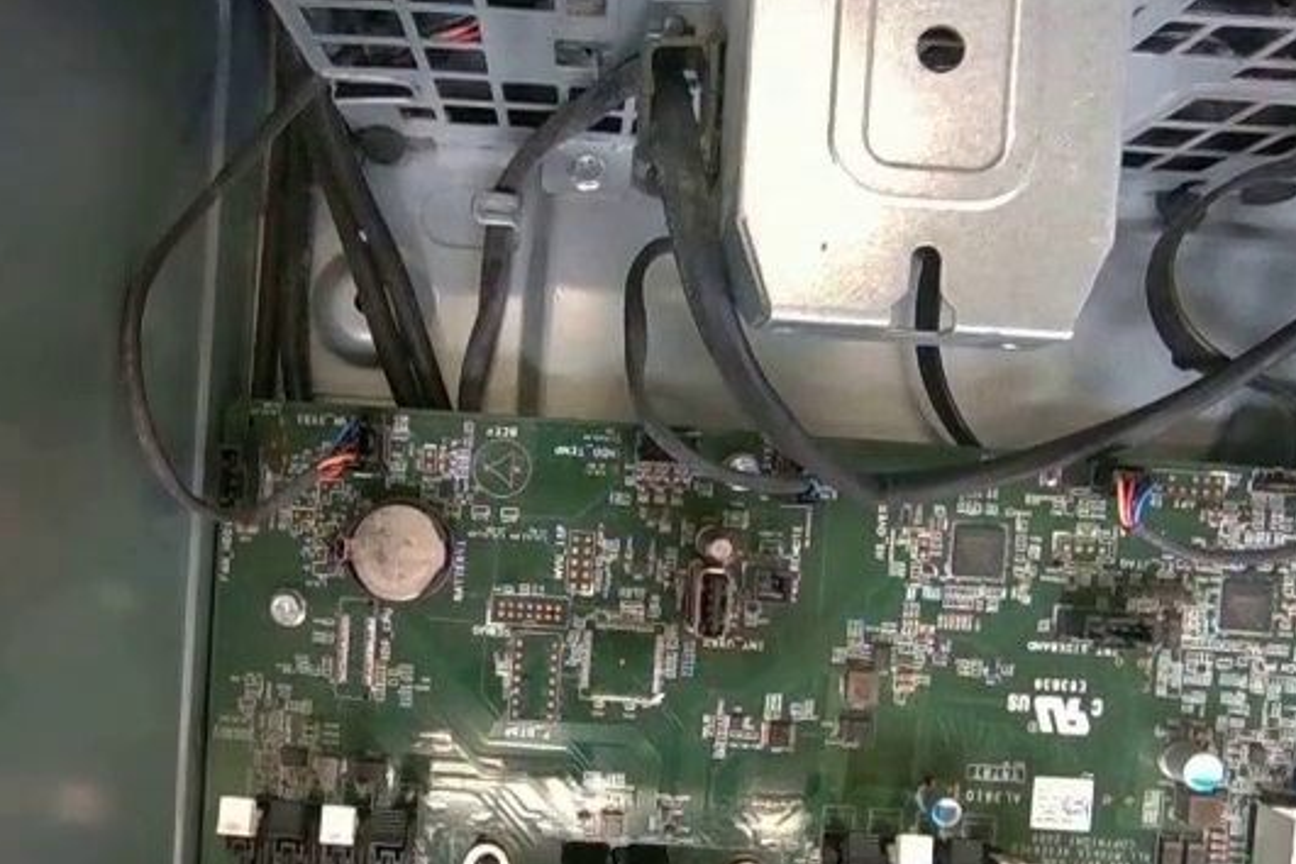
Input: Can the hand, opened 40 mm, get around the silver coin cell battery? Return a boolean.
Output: True
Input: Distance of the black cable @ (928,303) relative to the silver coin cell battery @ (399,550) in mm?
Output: 117
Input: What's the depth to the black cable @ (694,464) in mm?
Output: 197
